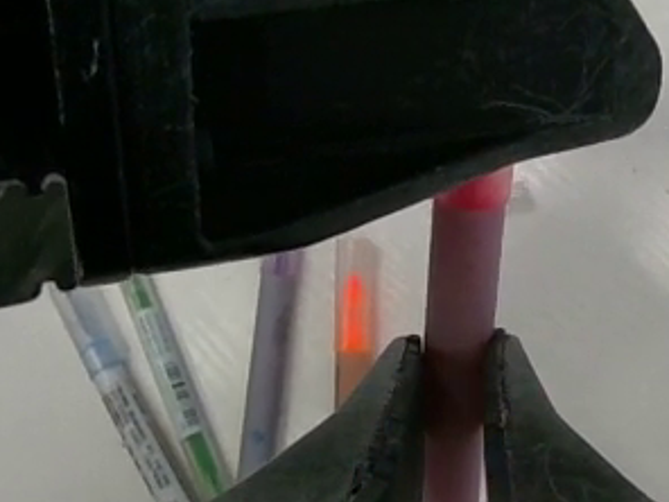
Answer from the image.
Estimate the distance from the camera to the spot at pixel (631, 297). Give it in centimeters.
About 27.5cm

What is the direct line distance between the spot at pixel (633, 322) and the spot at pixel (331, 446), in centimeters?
About 19.9cm

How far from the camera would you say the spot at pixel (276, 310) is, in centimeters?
About 31.4cm

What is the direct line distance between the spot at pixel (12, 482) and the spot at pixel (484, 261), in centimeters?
About 26.5cm

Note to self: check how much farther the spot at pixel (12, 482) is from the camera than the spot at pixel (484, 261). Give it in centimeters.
About 21.0cm

